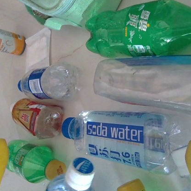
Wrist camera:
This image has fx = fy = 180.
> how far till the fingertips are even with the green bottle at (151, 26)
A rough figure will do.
11 cm
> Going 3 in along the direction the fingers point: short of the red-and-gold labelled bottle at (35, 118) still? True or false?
true
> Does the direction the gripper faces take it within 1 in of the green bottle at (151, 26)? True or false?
false
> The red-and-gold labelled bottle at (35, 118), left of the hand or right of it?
left
